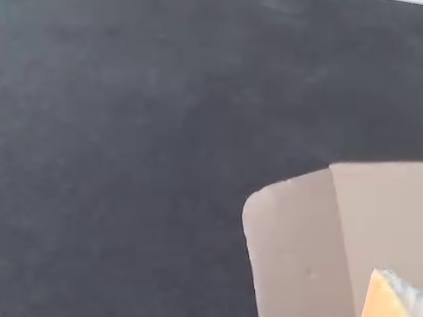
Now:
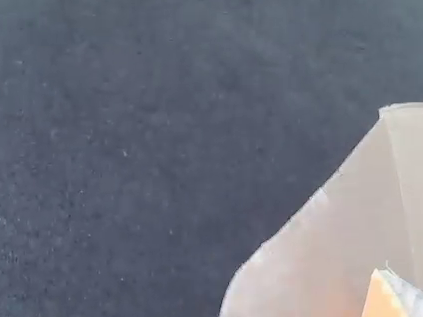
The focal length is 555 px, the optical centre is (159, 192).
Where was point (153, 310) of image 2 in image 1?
[235, 298]
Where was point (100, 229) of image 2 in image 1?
[208, 254]
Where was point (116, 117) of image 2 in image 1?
[222, 193]
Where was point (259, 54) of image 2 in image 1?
[317, 156]
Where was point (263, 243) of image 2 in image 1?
[306, 267]
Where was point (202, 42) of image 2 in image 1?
[280, 148]
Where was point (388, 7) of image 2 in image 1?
[421, 116]
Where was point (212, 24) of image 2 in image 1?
[288, 136]
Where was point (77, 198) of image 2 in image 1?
[195, 237]
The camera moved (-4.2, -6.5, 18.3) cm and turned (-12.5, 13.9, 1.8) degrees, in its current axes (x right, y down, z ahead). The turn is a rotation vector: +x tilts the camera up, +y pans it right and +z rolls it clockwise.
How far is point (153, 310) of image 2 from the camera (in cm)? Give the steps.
Match in image 1: (235, 298)
Lens distortion: small
Without the rotation = (235, 298) rotated by (12.5, -13.9, -1.8) degrees = (100, 175)
Shift in y = 175 - 310 = -135 px
Pixels from centre = 175 - 192 = -17 px
Depth = (focal length × move down - pixels from centre × move ahead) / shift = (555 × (-6.5) - (-17) × 18.3) / (-135) = (-3607.5 - (-311.1)) / (-135) = -3296.4 / (-135) = 24.4 cm
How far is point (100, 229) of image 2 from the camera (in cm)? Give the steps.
Match in image 1: (208, 254)
Lens distortion: small
Without the rotation = (208, 254) rotated by (12.5, -13.9, -1.8) degrees = (72, 132)
Shift in y = 132 - 229 = -97 px
Pixels from centre = 132 - 192 = -60 px
Depth = (focal length × move down - pixels from centre × move ahead) / shift = (555 × (-6.5) - (-60) × 18.3) / (-97) = (-3607.5 - (-1098)) / (-97) = -2509.5 / (-97) = 25.9 cm
